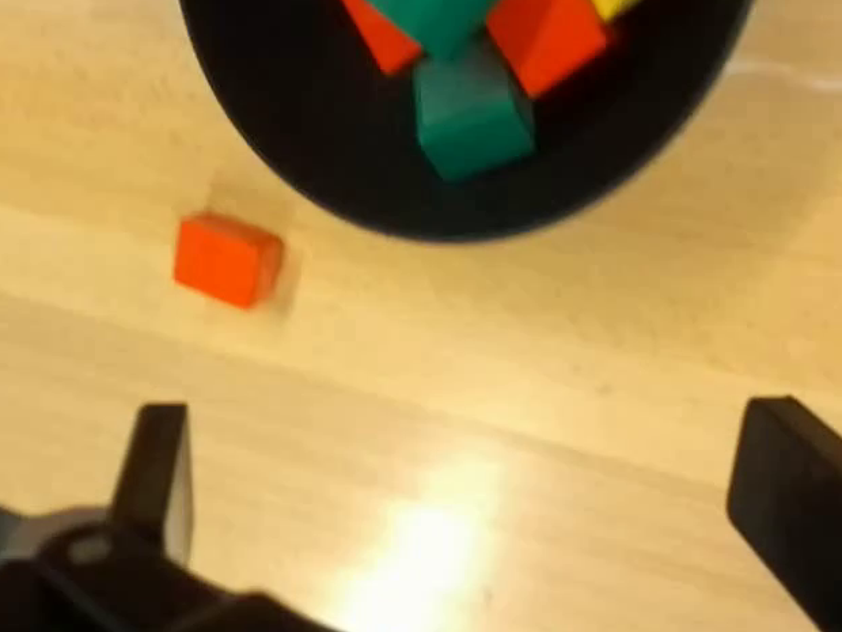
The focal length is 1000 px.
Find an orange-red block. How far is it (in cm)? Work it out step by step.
Location: (231, 254)
Opposite edges: (178, 243), (276, 276)
Size in the image = sqrt((276 - 178)^2 + (276 - 243)^2) = 103 px
Physical size: about 4.3 cm
Distance from the camera = focal length * physical size / size in the image = 1000 * 4.3 / 103 = 41.7 cm
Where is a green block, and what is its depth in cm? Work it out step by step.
Location: (471, 105)
Opposite edges: (419, 130), (520, 90)
Size in the image = sqrt((520 - 419)^2 + (130 - 90)^2) = 109 px
Physical size: about 3.4 cm
Distance from the camera = focal length * physical size / size in the image = 1000 * 3.4 / 109 = 31.2 cm
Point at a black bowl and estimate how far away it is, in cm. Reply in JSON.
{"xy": [321, 114], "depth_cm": 33.3}
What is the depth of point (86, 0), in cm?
40.7
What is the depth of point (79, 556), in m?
0.11
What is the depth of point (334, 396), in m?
0.43
